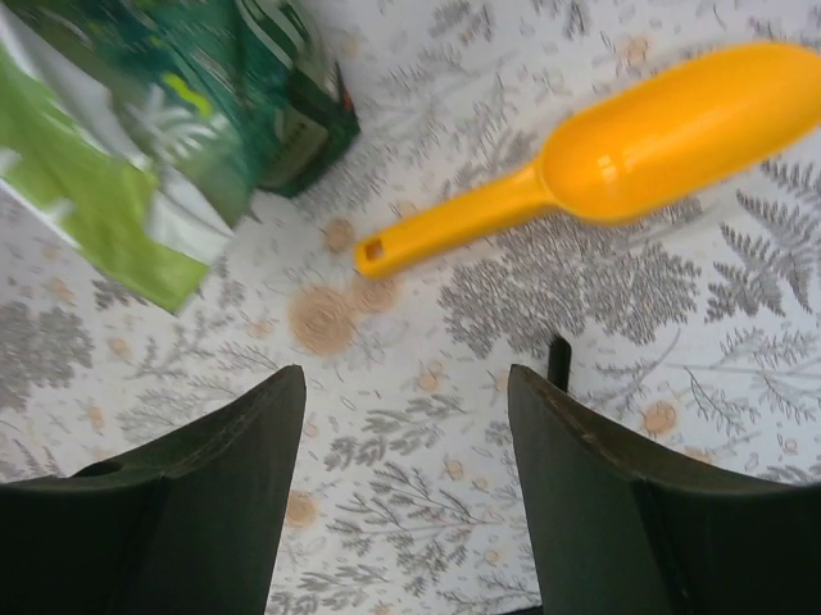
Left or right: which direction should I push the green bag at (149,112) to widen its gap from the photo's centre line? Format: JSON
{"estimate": "left"}
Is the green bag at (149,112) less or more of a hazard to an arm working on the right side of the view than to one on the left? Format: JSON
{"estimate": "less"}
